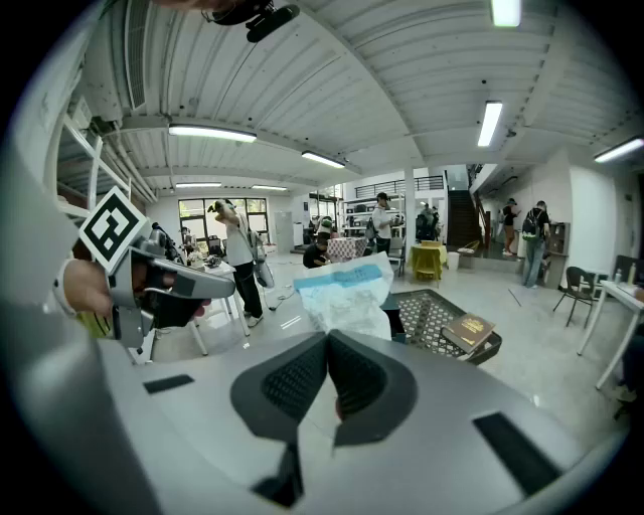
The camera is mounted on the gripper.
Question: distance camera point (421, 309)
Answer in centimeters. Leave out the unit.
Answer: 76.6

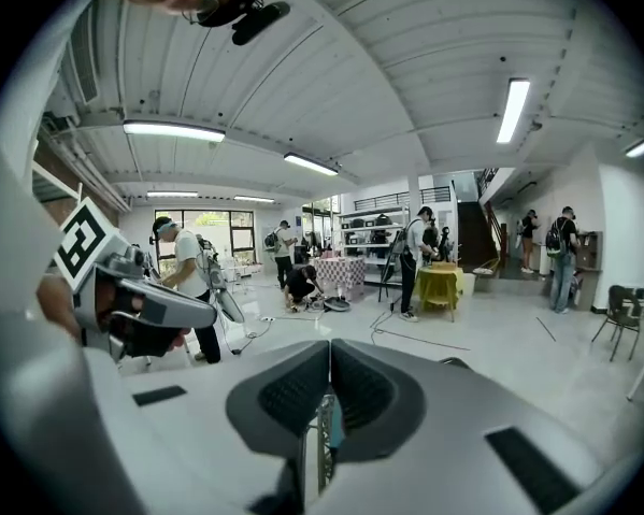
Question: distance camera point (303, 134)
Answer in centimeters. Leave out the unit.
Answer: 225.2

